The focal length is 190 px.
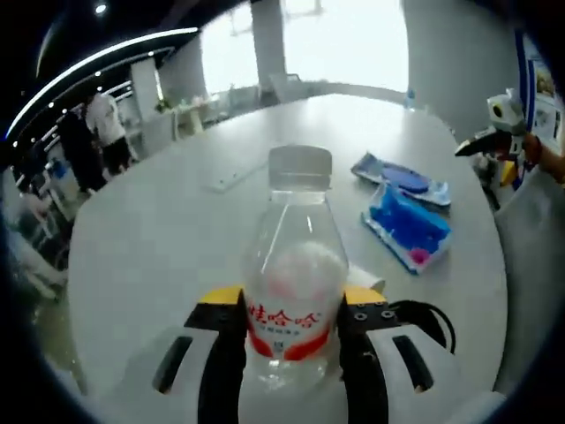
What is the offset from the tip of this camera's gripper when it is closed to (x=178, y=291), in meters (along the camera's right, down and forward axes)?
(-0.139, 0.056, 0.065)

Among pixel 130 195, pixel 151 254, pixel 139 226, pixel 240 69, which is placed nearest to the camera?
pixel 151 254

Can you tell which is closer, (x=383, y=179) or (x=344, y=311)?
(x=344, y=311)

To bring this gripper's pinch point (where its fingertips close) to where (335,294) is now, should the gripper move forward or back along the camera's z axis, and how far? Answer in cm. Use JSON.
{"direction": "back", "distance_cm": 4.6}

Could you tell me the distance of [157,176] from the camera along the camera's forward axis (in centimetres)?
46.5

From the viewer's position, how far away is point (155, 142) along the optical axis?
1.128 meters

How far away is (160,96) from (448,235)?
605.8 centimetres

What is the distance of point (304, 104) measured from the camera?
116.8 centimetres

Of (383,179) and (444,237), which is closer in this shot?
(444,237)

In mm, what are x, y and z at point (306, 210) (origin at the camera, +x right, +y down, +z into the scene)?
(7, 2, 79)

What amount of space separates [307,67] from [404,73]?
1318 mm

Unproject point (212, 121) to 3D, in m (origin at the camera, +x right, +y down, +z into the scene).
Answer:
(-1.113, -1.221, 2.315)

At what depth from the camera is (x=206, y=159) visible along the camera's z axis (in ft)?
1.658

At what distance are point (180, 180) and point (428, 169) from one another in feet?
2.129

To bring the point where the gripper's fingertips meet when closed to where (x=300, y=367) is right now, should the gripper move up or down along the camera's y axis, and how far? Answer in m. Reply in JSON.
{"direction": "down", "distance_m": 0.038}

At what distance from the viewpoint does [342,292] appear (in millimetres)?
85

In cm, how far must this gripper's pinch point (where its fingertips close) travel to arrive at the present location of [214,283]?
12.4

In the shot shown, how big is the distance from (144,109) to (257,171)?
210.15 inches

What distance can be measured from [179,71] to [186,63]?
1.596 feet

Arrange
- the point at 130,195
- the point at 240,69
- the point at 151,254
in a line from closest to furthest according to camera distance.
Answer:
the point at 151,254
the point at 130,195
the point at 240,69

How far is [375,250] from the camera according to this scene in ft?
0.737

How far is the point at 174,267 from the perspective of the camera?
0.218 m

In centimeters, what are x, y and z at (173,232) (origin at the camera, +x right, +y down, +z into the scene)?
(-19.9, 4.4, 27.3)

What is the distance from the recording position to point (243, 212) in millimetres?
304

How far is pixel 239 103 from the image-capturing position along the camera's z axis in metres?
2.328

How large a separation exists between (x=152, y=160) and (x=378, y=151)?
2.737 ft

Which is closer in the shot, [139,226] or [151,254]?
[151,254]
